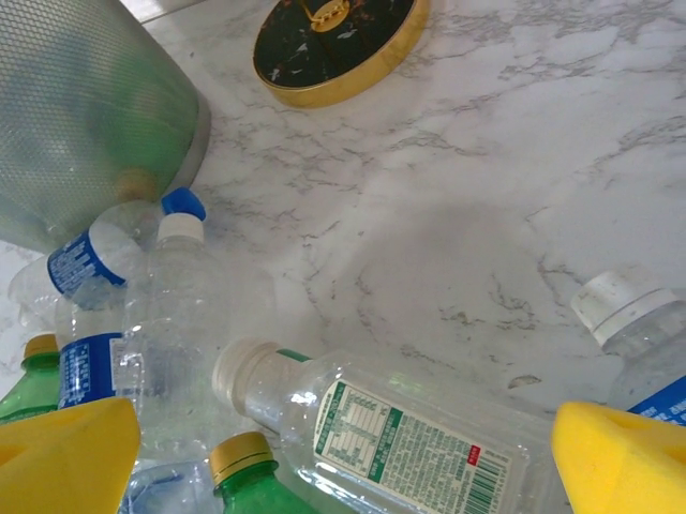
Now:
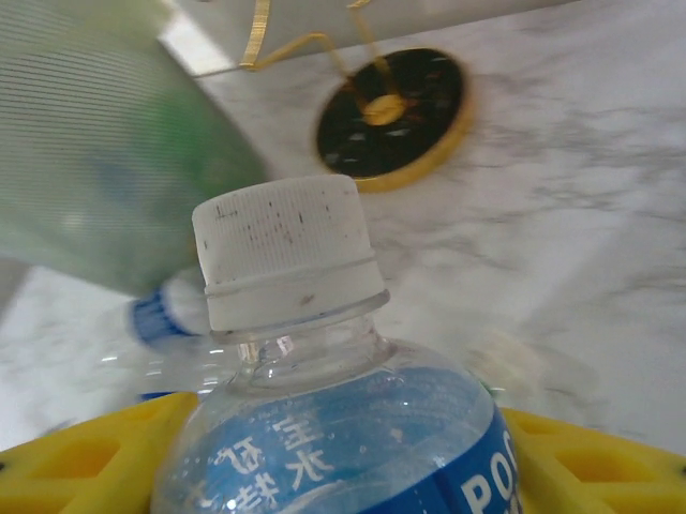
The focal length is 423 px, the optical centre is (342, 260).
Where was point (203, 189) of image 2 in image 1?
[124, 108]
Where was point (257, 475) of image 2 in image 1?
moved
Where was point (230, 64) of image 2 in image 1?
[161, 9]
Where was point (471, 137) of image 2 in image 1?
[427, 32]
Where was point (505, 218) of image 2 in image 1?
[473, 104]
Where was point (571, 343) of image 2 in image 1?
[562, 218]
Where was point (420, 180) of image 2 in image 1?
[375, 83]
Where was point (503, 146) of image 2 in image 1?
[463, 34]
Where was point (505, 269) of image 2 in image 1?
[478, 155]
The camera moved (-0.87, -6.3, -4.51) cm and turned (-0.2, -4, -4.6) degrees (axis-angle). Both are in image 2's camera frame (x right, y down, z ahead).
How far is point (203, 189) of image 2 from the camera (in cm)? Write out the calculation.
Same point in image 1: (124, 108)
Lens distortion: small
Corrected for the turn = (124, 108) rotated by (0.2, 4, 4.6) degrees = (172, 96)
Parallax in y = 96 - 189 = -93 px
Pixels from centre = 96 - 260 = -164 px
Depth = (focal length * move down - pixels from centre * move ahead) / parallax = (423 * (-6.3) - (-164) * (-4.51)) / (-93) = (-2664.9 - 739.64) / (-93) = -3404.54 / (-93) = 36.6 cm
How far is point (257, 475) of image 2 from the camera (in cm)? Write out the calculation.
Same point in image 1: it moved, so can't triangulate
Depth by eye: about 5.2 cm
